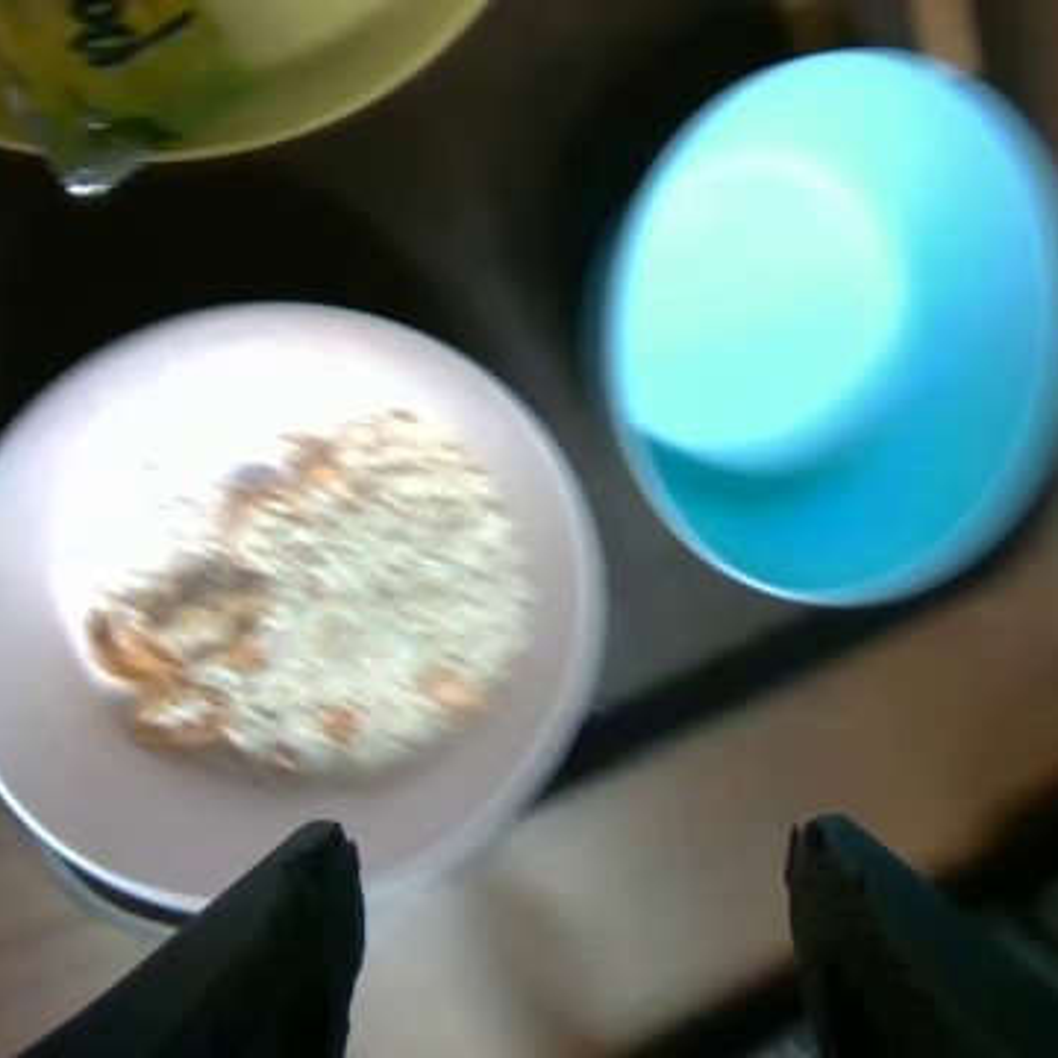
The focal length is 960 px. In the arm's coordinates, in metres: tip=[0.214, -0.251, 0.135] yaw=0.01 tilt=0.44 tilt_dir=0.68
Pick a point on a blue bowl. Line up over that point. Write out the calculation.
Blue bowl: at (841, 304)
Spot straight below the gripper: (362, 576)
Error right in the picture ~ 0.128 m
Error up in the picture ~ 0.064 m
Picture right, in the arm's axes = (cos(yaw), sin(yaw)) = (cos(0.01), sin(0.01)) = (1.000, 0.010)
Picture up, in the arm's axes = (-sin(yaw), cos(yaw)) = (-0.010, 1.000)
Move = error right * picture right + error up * picture up = 0.128 * (1.000, 0.010) + 0.064 * (-0.010, 1.000) = (0.127, 0.065) m
New position = tip + move = (0.214, -0.251) + (0.127, 0.065) = (0.341, -0.186) m
Distance to move = sqrt(0.127**2 + 0.065**2) = 0.143 m
Lined up before the move (within 0.02 m)? 0.143 >= 0.02, so no
